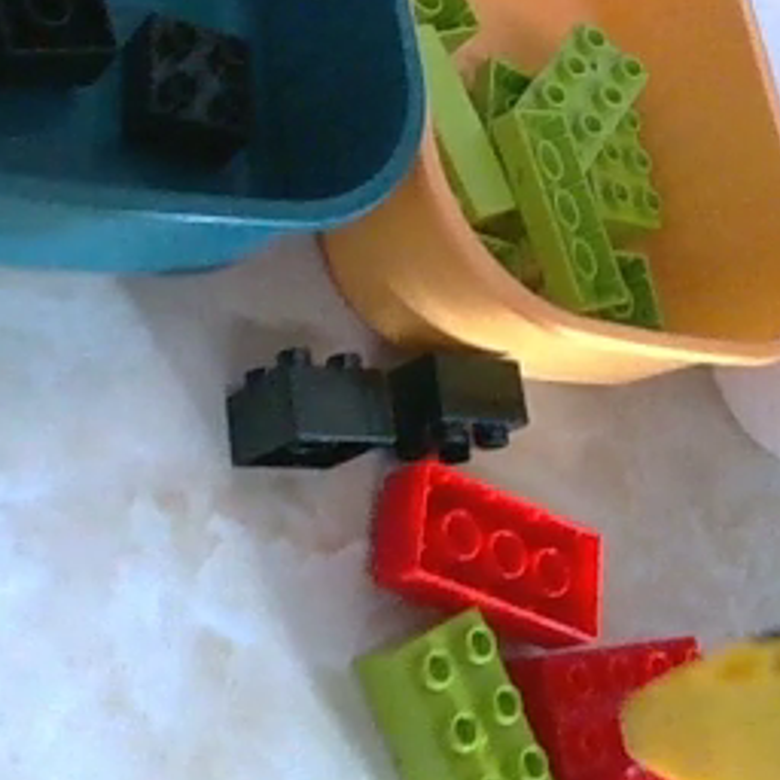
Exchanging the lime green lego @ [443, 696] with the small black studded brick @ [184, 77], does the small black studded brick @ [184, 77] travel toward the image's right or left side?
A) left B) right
B) right
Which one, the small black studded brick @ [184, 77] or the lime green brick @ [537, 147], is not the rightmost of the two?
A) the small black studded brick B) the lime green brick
A) the small black studded brick
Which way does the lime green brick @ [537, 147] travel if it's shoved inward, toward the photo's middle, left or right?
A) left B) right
A) left
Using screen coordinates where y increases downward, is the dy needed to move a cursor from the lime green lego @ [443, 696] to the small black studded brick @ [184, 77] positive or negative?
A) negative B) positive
A) negative
